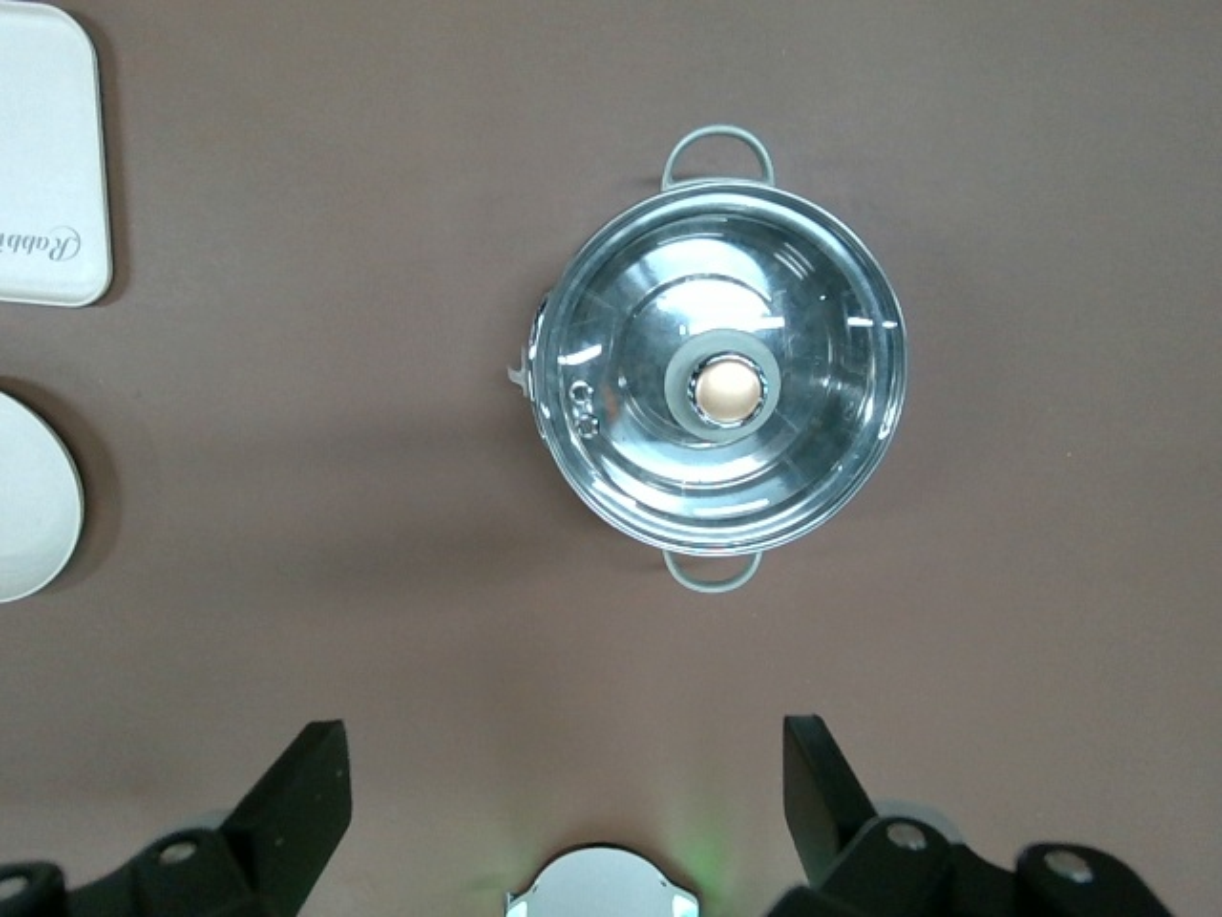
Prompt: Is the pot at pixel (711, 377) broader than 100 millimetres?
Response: yes

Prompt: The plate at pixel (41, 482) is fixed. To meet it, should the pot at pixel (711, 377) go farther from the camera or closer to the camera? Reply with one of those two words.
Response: farther

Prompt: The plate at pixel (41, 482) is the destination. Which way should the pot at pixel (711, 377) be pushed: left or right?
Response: left

